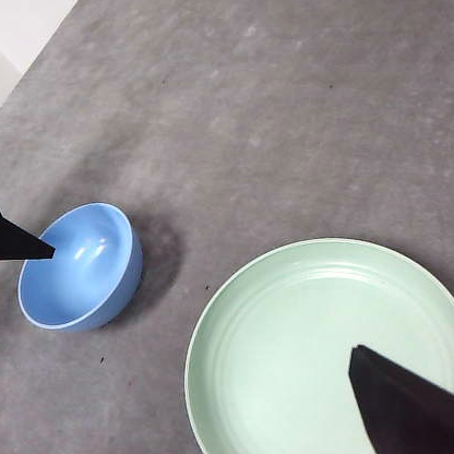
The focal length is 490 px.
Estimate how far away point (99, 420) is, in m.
0.434
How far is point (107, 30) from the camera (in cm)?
79.5
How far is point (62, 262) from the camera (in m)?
0.529
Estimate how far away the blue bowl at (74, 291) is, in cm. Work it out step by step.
Real span ≈ 13.1 cm
Opposite edges: (49, 328), (119, 211)
Span in the image = √((119 − 49)² + (328 − 211)²) = 136 px
Depth = focal length × real span ÷ span in the image = 490 × 13.1 ÷ 136 = 47.2 cm
